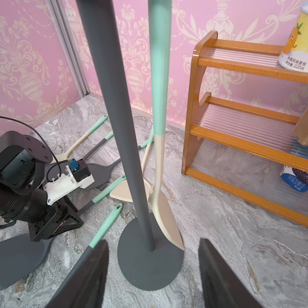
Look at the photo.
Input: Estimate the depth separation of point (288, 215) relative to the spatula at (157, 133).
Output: Roughly 22.7 centimeters
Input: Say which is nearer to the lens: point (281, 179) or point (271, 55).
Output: Point (271, 55)
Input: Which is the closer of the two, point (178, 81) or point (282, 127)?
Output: Point (282, 127)
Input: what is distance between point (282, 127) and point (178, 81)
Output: Roughly 31.5 centimeters
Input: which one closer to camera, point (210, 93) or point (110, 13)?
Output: Point (110, 13)
